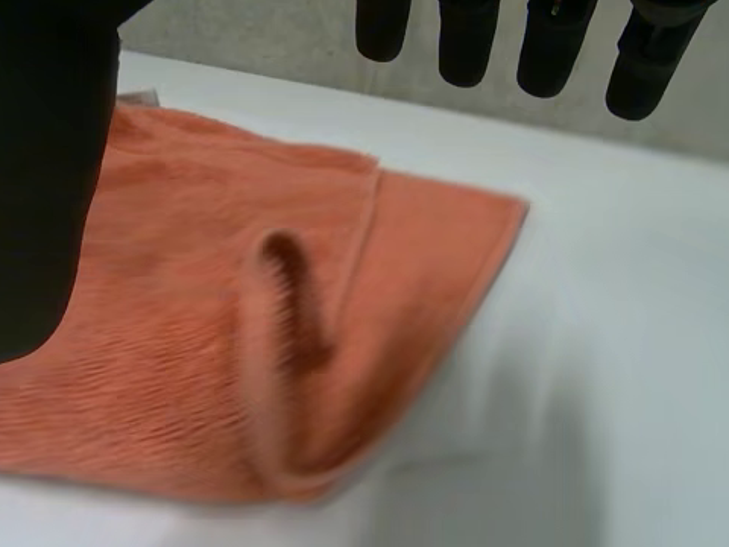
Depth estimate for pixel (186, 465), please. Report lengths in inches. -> Around 9.3 in.
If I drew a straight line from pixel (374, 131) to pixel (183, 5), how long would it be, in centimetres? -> approx 34.0 cm
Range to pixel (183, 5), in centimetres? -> 72.1 cm from the camera.
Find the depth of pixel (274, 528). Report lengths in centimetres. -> Roughly 21.2 cm.
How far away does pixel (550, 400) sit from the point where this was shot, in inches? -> Maybe 10.6 in.
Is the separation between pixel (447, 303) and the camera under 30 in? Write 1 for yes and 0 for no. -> 1
